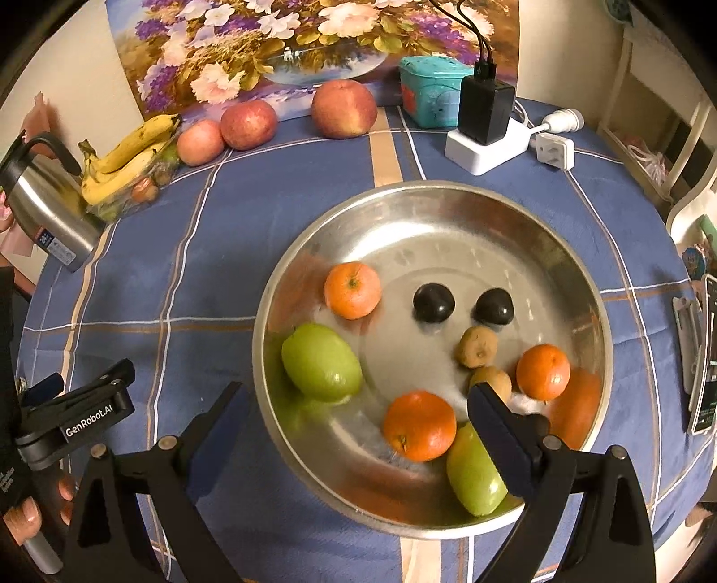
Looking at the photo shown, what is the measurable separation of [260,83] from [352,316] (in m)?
0.359

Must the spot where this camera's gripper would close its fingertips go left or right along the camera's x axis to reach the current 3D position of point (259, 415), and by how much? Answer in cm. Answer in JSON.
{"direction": "left", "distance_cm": 6.7}

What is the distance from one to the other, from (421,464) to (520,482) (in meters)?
0.095

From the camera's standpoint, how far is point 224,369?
18.2cm

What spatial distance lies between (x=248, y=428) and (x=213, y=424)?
0.103m

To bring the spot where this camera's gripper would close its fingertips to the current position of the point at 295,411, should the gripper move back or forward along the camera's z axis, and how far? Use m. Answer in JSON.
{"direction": "forward", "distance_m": 0.018}

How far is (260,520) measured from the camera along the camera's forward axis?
0.437 ft

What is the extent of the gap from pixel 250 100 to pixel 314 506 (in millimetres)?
430

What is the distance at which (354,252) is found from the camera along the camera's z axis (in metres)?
0.202

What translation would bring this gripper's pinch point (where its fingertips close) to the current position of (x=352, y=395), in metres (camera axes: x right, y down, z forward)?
(-0.004, 0.013, 0.021)

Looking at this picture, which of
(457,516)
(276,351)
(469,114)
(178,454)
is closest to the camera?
(178,454)

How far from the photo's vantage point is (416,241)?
0.672 feet

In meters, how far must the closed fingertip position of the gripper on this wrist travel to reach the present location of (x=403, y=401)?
0.027

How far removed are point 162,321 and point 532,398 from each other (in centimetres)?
29.7

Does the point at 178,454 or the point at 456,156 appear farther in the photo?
the point at 456,156

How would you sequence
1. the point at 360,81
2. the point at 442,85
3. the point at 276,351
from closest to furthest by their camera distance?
the point at 276,351, the point at 442,85, the point at 360,81

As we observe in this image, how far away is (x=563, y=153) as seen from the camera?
0.660 feet

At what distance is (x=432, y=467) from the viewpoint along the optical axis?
5.54 inches

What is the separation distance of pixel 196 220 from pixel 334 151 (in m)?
0.170

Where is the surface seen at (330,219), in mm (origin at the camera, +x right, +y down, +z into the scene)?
(-19, -63, 187)

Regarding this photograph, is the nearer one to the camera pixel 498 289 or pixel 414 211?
pixel 498 289

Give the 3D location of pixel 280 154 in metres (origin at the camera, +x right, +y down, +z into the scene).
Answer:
(-0.091, -0.183, 0.281)

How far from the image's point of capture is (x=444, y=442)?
0.397ft

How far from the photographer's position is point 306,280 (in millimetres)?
185

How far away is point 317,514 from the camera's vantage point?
0.441 ft

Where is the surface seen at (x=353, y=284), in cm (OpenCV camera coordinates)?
(-0.2, -1.4, 16.8)
